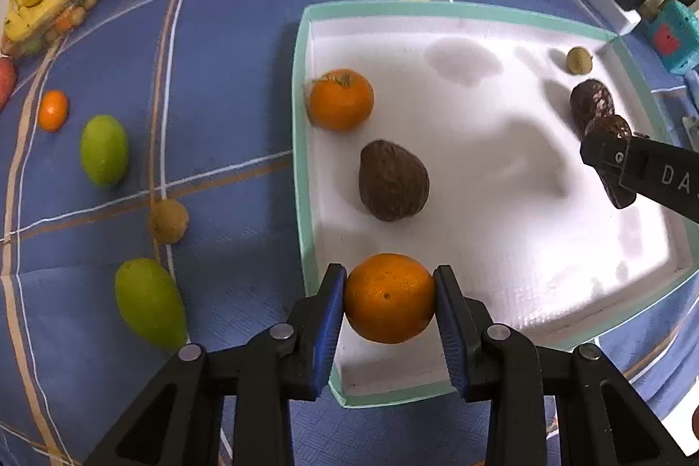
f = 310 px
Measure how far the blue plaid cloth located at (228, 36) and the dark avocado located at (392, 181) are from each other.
7.0 inches
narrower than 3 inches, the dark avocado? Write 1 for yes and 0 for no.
1
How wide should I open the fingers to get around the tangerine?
1.5 inches
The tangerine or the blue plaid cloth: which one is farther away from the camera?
the blue plaid cloth
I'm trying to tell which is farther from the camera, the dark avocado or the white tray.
the white tray
